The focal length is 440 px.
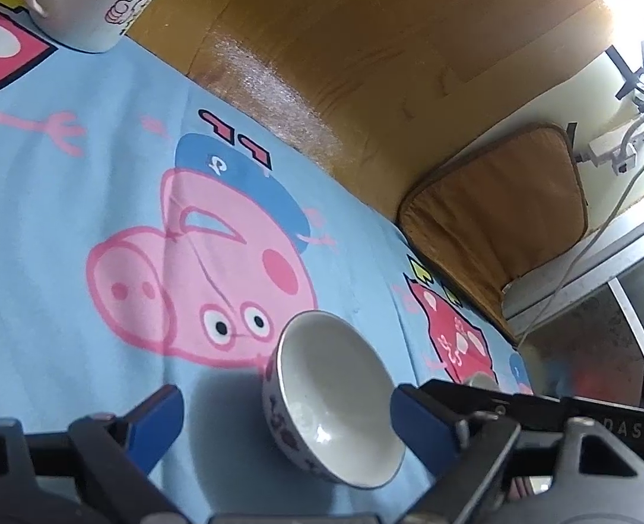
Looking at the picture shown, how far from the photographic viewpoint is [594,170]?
65.9 centimetres

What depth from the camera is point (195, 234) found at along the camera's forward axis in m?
0.248

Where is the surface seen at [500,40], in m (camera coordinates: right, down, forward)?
(0.219, -0.270, 0.458)

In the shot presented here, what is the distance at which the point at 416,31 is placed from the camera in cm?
44.4

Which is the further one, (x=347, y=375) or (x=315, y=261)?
(x=315, y=261)

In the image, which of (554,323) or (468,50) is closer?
(468,50)

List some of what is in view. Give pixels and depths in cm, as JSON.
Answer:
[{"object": "cartoon-print blue cloth", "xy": [5, 262], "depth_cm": 14.1}, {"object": "brown cushion", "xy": [497, 214], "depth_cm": 67.7}]

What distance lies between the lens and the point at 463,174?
1.989ft

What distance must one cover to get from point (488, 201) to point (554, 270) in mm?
322

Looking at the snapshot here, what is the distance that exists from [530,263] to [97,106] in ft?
2.662

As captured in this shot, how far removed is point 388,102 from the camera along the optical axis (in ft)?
1.700

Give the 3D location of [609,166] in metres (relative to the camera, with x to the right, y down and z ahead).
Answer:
(0.513, -0.176, 0.654)

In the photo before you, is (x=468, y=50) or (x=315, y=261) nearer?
(x=315, y=261)

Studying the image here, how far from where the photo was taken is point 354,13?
1.376 feet

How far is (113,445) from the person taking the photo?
79mm

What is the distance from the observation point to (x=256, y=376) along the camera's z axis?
0.221 metres

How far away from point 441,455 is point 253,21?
0.433m

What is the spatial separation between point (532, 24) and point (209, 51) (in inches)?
14.88
